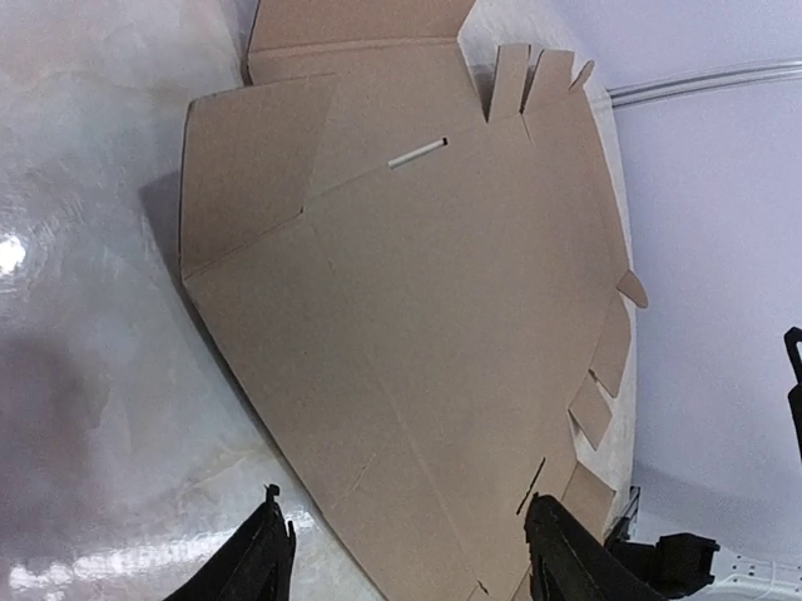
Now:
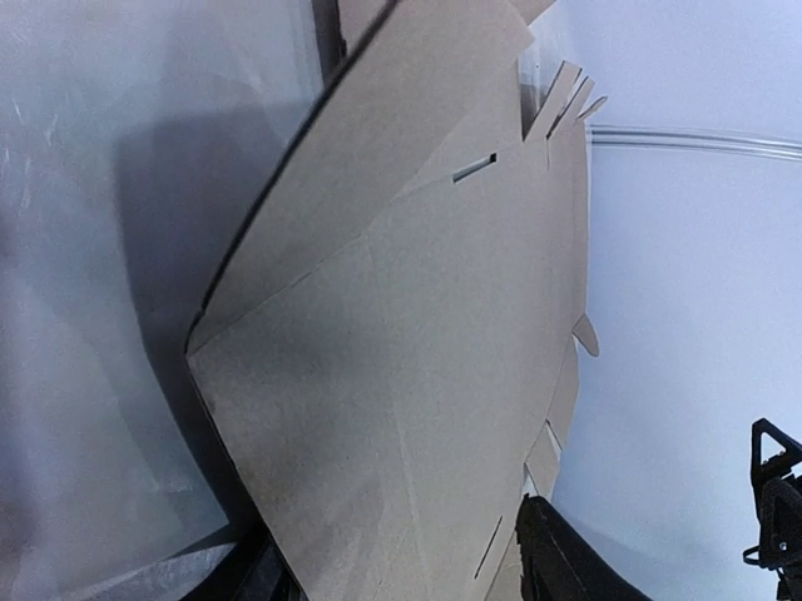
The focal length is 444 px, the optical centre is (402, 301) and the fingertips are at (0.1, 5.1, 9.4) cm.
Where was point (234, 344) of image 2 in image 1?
[214, 278]
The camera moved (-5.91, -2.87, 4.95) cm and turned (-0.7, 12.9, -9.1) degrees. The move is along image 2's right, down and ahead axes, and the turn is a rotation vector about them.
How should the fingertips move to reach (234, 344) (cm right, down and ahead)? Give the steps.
Same point in image 1: (214, 278)
Lens distortion: too large to triangulate
Estimated depth ≈ 7.9 cm
Right of the camera = (x - centre x) * depth / focal length = (234 - 402) * 7.9 / 444 = -3.0 cm
Down from the camera = (y - centre y) * depth / focal length = (344 - 301) * 7.9 / 444 = 0.8 cm
Offset = (right, down, depth) - fingertips = (-3.0, 0.8, 7.9) - (0.1, 5.1, 9.4) = (-3.1, -4.3, -1.5) cm
Between the fingers? no
